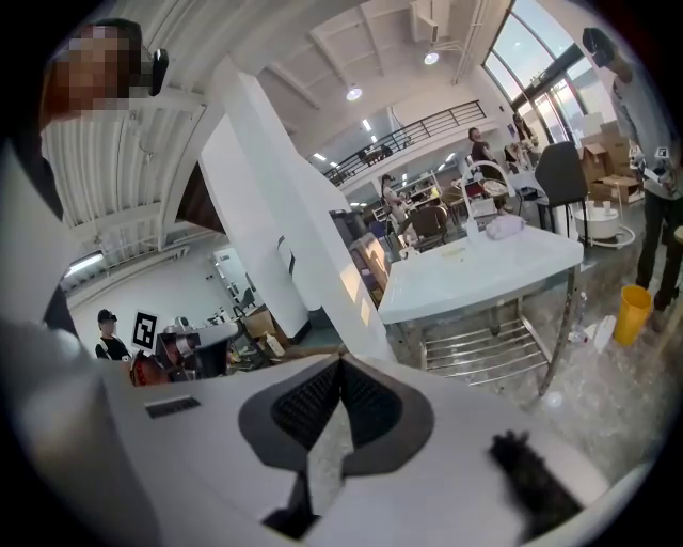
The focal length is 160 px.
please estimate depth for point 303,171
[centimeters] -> 86.6 centimeters.
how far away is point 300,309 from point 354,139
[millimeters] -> 6641 millimeters.
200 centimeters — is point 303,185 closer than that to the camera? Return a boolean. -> True
